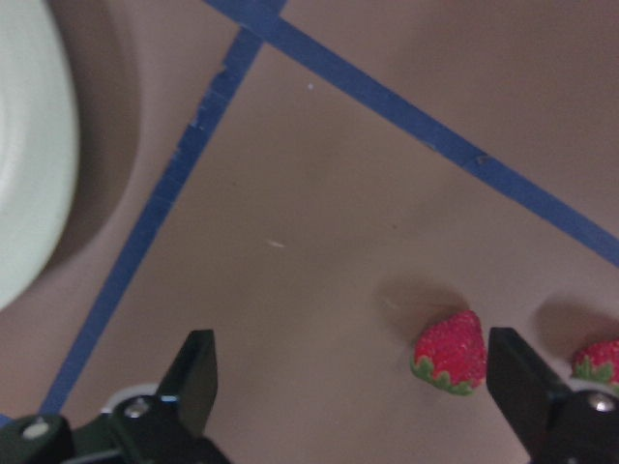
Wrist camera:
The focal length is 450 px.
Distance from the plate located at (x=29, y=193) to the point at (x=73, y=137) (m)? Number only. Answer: 0.037
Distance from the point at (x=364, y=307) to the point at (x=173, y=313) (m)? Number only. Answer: 0.087
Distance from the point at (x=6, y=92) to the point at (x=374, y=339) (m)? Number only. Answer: 0.180
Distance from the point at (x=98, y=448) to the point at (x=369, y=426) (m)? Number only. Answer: 0.168
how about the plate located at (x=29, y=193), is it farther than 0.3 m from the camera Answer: No
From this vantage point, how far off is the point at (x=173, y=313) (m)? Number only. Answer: 0.208
